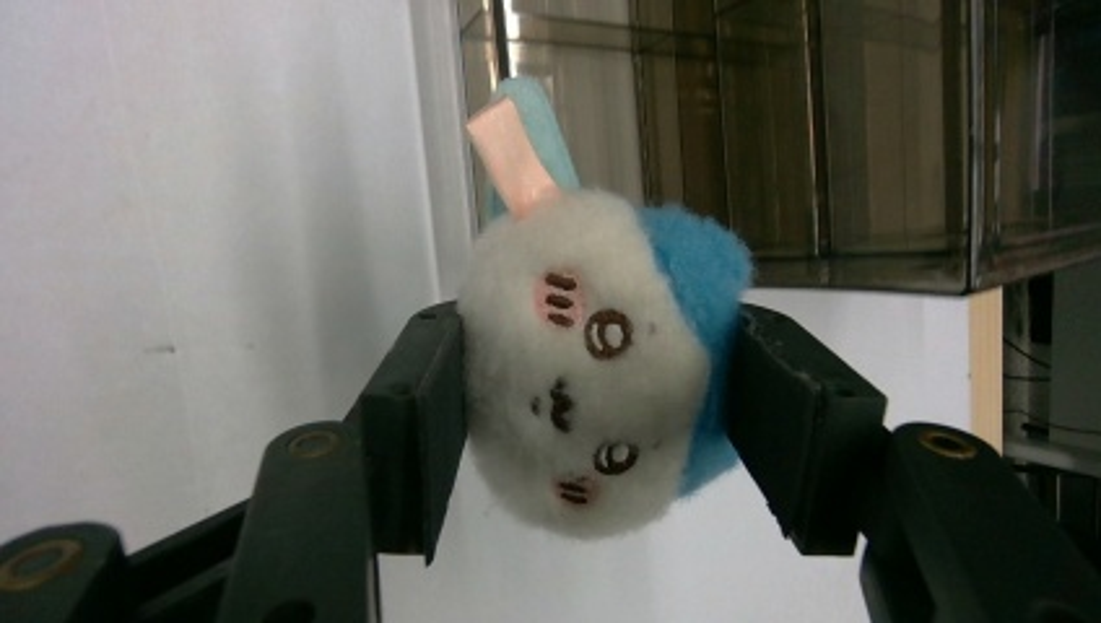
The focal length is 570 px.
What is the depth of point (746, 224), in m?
0.167
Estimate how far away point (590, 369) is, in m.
0.076
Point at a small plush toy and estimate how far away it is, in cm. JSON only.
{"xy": [606, 284], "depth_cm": 7.7}
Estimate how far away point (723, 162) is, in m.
0.173
